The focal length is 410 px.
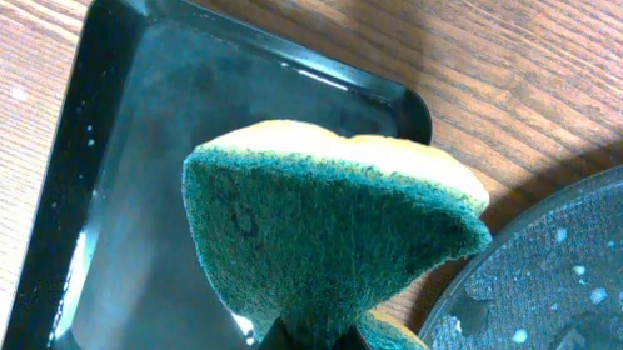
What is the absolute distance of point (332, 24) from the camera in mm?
246

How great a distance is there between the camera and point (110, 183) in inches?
10.21

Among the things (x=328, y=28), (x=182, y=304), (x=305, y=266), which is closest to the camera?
(x=305, y=266)

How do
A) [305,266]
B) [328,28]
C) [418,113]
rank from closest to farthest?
[305,266], [418,113], [328,28]

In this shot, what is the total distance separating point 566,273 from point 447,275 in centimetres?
7.5

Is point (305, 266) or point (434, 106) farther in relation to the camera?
point (434, 106)

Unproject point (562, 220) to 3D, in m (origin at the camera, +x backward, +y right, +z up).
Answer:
(-0.251, 0.157, -0.029)

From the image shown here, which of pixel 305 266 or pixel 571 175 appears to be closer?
pixel 305 266

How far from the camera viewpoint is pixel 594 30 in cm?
24.3

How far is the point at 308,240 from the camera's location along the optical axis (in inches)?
3.11

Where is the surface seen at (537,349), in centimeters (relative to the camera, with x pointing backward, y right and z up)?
(-26.3, 15.1, -11.6)

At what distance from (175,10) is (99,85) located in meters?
0.06

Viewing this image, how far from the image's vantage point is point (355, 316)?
0.08 metres

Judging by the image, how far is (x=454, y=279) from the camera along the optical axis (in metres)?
0.26

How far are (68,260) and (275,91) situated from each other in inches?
6.83

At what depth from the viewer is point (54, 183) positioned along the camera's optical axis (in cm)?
22.4

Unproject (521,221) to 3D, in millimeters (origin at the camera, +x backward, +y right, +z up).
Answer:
(-249, 130, -29)

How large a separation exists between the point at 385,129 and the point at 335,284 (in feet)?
0.60

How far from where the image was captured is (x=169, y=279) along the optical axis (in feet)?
0.88

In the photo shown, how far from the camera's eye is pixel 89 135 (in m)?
0.24

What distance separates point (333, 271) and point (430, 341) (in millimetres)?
217

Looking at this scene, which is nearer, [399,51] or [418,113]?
[418,113]

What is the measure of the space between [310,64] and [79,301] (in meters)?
0.22
